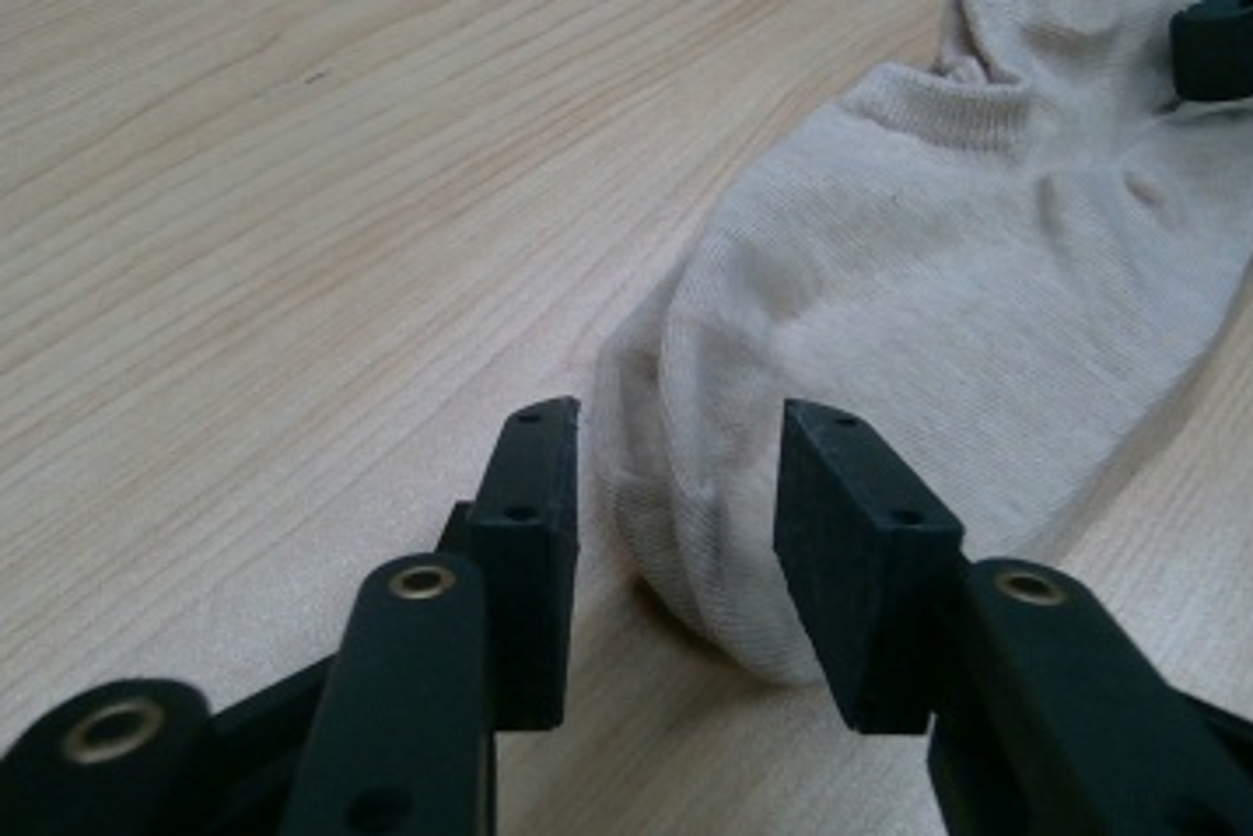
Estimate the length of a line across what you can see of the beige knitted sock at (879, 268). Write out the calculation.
True size ≈ 8.1 cm
Endpoints: (765, 158), (1093, 474)
Size in pixels = √((1093 − 765)² + (474 − 158)²) = 455 px
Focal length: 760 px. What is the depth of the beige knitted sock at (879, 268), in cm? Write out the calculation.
Distance from the camera = focal length × true size / size in pixels = 760 × 8.1 / 455 = 13.5 cm
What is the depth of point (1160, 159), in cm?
17.0
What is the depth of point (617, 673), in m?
0.120
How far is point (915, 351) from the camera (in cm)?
13.4
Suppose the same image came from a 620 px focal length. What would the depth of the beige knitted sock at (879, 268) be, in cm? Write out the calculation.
Distance from the camera = focal length × true size / size in pixels = 620 × 8.1 / 455 = 11.0 cm
